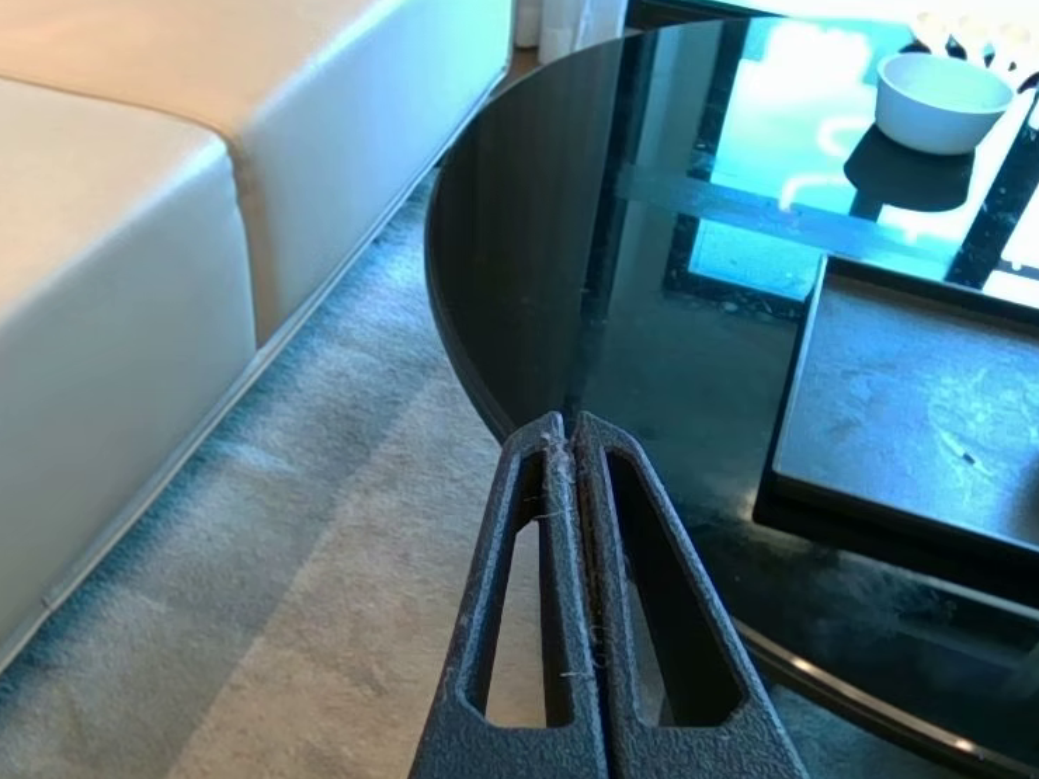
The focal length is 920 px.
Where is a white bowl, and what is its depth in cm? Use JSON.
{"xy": [942, 93], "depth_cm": 85.6}
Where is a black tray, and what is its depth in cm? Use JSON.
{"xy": [930, 472], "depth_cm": 52.9}
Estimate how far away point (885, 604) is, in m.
0.47
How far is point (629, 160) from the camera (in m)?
0.78
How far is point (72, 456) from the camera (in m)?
0.76
